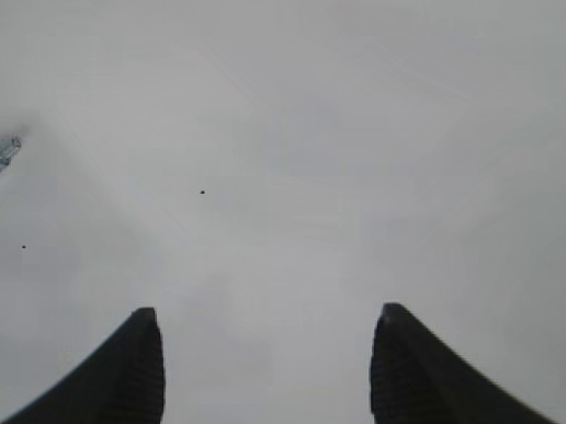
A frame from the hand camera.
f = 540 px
[request] Next: the spot at (463,412) or the spot at (136,216), which is closer to the camera?
[reply] spot at (463,412)
[request] What distance separates the spot at (242,170) from the camera (millimetres)? Leave out the unit.
[reply] 290
[request] Can you estimate how far the spot at (185,375) is from the spot at (61,197) (millimetres)? Leave out the unit.
[reply] 124
